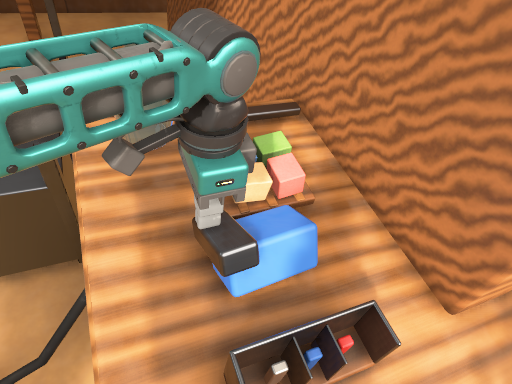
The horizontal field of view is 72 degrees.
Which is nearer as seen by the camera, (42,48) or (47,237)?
(42,48)

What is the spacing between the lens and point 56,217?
108.6 cm

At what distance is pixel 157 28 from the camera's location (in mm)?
256

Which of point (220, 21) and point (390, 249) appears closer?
point (220, 21)

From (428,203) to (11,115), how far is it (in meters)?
0.499

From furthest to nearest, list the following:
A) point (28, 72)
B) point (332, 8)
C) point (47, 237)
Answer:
point (47, 237) > point (332, 8) > point (28, 72)

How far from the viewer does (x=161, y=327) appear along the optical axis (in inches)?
17.34

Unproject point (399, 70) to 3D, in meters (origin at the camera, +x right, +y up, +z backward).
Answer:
(0.208, 0.176, -0.514)

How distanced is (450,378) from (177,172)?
49.8 cm

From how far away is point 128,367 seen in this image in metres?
0.406

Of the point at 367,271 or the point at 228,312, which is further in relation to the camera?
the point at 367,271

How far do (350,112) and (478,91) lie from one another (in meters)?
0.241

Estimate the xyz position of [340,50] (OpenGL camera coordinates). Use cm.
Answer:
(15.0, 25.1, -62.9)

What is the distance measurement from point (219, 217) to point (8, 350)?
3.481 ft

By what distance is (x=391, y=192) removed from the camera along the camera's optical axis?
57.6cm

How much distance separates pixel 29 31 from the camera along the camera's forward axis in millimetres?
2136

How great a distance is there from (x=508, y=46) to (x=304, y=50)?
16.62 inches

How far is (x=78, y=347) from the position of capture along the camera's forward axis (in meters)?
1.119

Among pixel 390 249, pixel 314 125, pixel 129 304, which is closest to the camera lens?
pixel 129 304

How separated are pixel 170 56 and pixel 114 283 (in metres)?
0.341

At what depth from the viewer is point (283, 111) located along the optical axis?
75.3 centimetres

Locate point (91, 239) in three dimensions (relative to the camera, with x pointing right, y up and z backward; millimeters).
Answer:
(-234, -68, -505)

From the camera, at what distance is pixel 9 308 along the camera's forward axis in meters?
1.164
